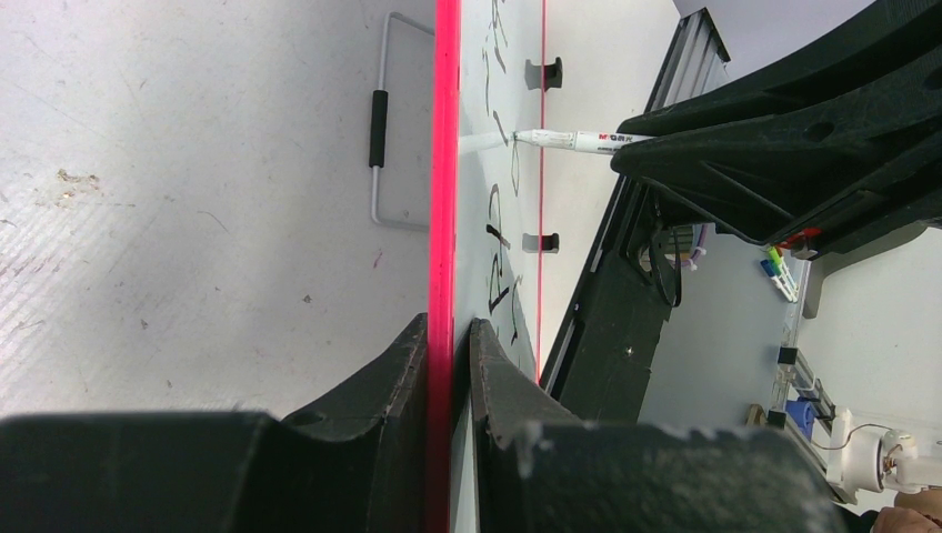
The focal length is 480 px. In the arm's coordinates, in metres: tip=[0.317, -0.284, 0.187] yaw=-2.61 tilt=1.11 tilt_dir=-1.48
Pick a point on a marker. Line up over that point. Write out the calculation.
Marker: pixel (565, 140)
Where the gripper would land: (269, 313)
Error right in the image ≈ 0.089 m
Error up in the image ≈ 0.086 m
Image right, in the arm's axes = (cos(yaw), sin(yaw)) = (cos(-2.61), sin(-2.61)) = (-0.862, -0.507)
Image up, in the arm's axes = (-sin(yaw), cos(yaw)) = (0.507, -0.862)
Move = error right × image right + error up × image up = 0.089 × (-0.862, -0.507) + 0.086 × (0.507, -0.862) = (-0.033, -0.119) m
Goal = tip + move = (0.317, -0.284) + (-0.033, -0.119) = (0.284, -0.403) m
Distance to move = √((-0.033)² + (-0.119)²) = 0.123 m
Already lined up (within 0.02 m)? 0.123 ≥ 0.02, so no
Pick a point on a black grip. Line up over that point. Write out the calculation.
Black grip: pixel (380, 123)
Where the gripper would land: (269, 313)
Error right in the image ≈ 0.070 m
Error up in the image ≈ 0.131 m
Image right, in the arm's axes = (cos(yaw), sin(yaw)) = (cos(-2.61), sin(-2.61)) = (-0.862, -0.507)
Image up, in the arm's axes = (-sin(yaw), cos(yaw)) = (0.507, -0.862)
Move = error right × image right + error up × image up = 0.070 × (-0.862, -0.507) + 0.131 × (0.507, -0.862) = (0.006, -0.148) m
Goal = tip + move = (0.317, -0.284) + (0.006, -0.148) = (0.323, -0.432) m
Distance to move = √(0.006² + (-0.148)²) = 0.148 m
Already lined up (within 0.02 m)? 0.148 ≥ 0.02, so no
